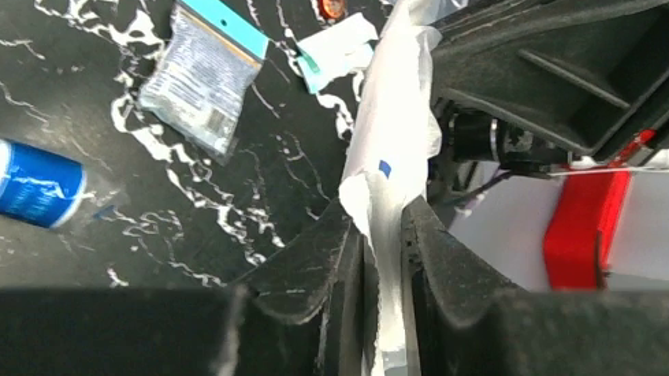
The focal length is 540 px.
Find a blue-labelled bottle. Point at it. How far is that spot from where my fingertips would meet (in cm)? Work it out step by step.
Where the fingertips would meet: at (382, 193), depth ≈ 14.9 cm
Blue-labelled bottle: at (36, 186), depth ≈ 25.1 cm
Forward = object depth − fingertip depth = 25.1 − 14.9 = 10.2 cm
Right of the fingertips ≈ -16.5 cm
Down from the fingertips ≈ 1.0 cm
Total distance = √(forward² + right² + down²) = √(10.2² + (-16.5)² + 1.0²) = 19.4 cm
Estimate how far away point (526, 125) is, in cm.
18.7
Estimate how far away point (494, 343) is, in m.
0.03
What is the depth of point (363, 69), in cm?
50.0
